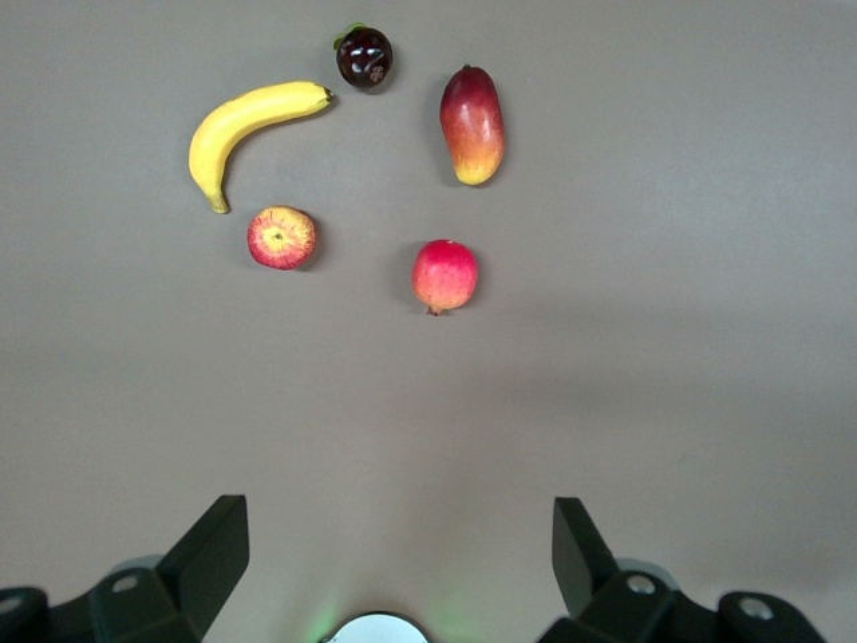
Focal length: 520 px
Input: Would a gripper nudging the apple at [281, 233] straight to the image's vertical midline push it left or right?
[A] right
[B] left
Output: A
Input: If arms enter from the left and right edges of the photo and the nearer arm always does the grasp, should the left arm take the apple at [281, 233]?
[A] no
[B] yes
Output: B
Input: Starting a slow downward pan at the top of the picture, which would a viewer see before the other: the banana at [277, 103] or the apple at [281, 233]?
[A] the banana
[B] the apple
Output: A
